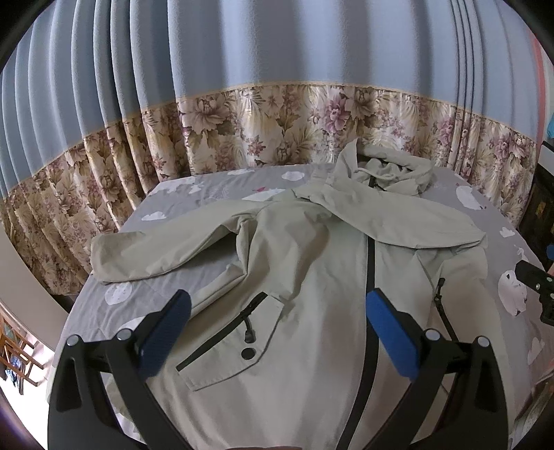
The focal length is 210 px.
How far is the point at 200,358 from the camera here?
194 mm

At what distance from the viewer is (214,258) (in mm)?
332

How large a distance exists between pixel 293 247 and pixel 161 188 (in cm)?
50.3

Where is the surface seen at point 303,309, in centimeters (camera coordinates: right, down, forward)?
(3.0, 9.6, 23.3)

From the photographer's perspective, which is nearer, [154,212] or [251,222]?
[251,222]

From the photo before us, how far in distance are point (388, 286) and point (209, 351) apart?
23.8 cm

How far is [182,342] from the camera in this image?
0.688 ft

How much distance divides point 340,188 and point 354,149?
0.232 meters

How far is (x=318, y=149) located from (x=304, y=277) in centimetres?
53.4

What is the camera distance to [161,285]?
293 mm

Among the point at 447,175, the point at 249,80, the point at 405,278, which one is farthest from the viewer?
the point at 447,175

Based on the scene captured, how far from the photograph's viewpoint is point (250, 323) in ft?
0.754

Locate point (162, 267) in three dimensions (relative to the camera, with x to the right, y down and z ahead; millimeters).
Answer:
(-183, 64, 302)

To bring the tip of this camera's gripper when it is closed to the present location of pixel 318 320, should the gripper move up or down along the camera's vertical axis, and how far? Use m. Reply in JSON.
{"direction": "down", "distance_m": 0.069}

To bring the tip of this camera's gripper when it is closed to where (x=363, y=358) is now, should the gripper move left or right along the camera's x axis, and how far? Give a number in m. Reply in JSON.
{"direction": "right", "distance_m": 0.089}

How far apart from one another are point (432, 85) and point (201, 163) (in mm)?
889

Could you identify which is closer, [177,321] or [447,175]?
[177,321]

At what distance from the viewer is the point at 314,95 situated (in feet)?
1.860

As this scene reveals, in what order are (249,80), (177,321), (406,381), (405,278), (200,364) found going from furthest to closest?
1. (249,80)
2. (405,278)
3. (200,364)
4. (406,381)
5. (177,321)

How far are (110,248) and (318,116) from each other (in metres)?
0.670

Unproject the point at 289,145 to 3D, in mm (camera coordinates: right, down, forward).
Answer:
(43, -271, 669)

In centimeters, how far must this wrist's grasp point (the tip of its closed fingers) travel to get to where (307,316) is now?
12.1

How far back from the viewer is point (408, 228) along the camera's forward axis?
30.2 centimetres

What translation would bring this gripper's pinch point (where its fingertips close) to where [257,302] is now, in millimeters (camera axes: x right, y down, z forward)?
(-24, 57, 121)

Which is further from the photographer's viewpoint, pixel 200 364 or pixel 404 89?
pixel 404 89

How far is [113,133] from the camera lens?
1.635 feet

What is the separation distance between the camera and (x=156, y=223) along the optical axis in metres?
0.432
